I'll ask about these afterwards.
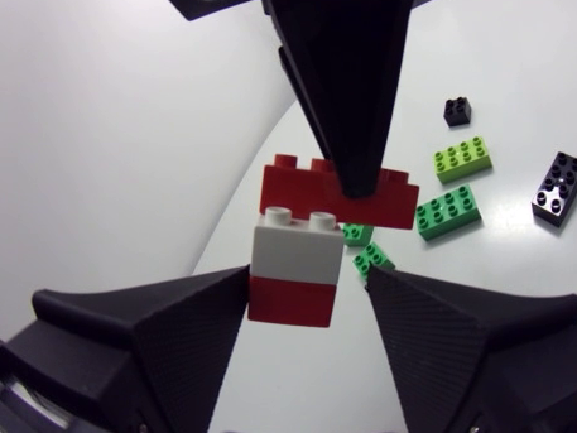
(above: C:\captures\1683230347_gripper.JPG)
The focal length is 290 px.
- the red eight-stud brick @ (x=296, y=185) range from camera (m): 0.109
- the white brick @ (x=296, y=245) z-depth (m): 0.097
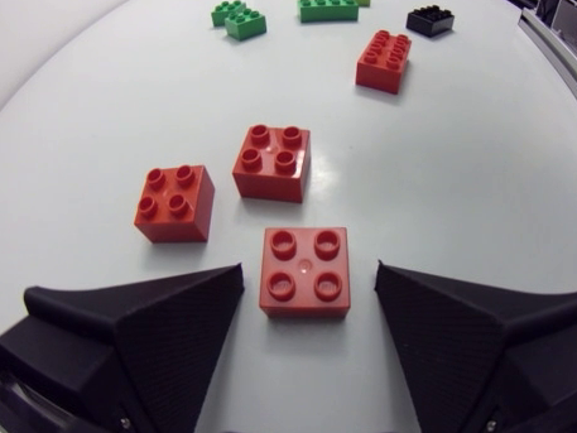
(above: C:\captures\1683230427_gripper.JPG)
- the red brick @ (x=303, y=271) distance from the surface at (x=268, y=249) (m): 0.018
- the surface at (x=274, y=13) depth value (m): 0.276
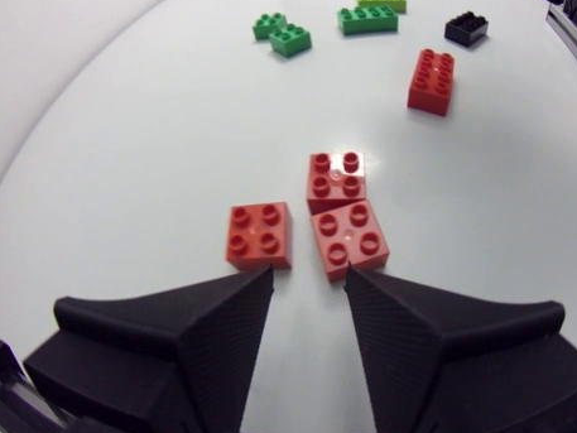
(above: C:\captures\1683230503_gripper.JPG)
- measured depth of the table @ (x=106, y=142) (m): 0.254
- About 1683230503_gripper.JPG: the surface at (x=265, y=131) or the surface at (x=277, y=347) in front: surface at (x=277, y=347)
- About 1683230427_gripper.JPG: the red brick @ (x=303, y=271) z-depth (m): 0.110
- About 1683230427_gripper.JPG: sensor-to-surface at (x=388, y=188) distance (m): 0.137
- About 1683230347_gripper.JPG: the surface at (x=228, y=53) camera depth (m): 0.744
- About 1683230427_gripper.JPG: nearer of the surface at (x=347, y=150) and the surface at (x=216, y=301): surface at (x=216, y=301)
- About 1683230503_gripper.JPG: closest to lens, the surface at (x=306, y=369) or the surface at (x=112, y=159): surface at (x=306, y=369)
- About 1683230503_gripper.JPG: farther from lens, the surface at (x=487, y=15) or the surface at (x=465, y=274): surface at (x=487, y=15)
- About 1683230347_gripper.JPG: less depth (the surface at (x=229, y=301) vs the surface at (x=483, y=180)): surface at (x=229, y=301)
